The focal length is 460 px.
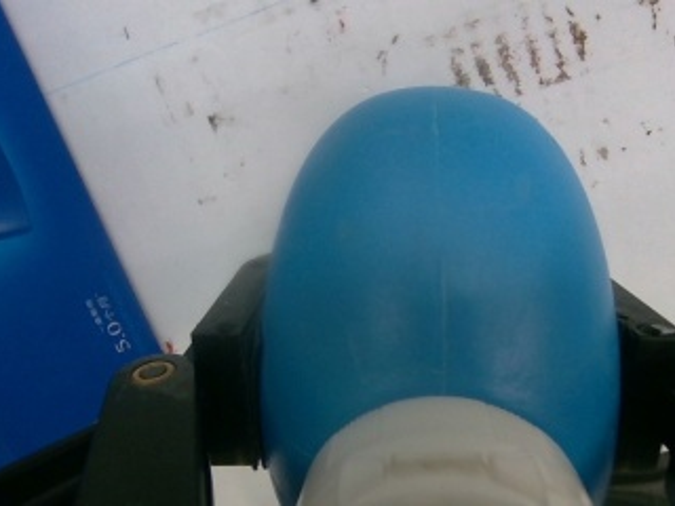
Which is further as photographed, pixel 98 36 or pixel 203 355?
pixel 98 36

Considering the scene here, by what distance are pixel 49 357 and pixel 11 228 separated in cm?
5.7

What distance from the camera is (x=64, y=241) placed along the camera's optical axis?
8.98 inches

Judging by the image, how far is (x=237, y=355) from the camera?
0.074m

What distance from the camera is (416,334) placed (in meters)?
0.065

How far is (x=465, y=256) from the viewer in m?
0.067

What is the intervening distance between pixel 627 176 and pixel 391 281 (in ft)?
0.687

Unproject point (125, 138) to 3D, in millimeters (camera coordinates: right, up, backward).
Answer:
(-110, 60, -245)

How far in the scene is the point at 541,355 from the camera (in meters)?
0.065

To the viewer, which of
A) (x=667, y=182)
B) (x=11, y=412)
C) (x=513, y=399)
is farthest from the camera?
(x=667, y=182)

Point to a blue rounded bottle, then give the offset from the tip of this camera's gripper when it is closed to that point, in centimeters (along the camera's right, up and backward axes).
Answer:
[437,262], offset (-0.2, 0.6, 4.5)

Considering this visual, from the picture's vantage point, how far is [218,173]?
24.4 centimetres

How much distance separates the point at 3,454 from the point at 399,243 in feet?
0.602

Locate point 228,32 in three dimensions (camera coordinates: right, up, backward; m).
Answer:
(-0.052, 0.107, -0.224)

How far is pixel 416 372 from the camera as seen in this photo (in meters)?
0.064

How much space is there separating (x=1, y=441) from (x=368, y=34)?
0.225m

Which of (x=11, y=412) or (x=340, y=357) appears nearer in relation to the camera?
(x=340, y=357)

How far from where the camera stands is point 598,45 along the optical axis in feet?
0.675
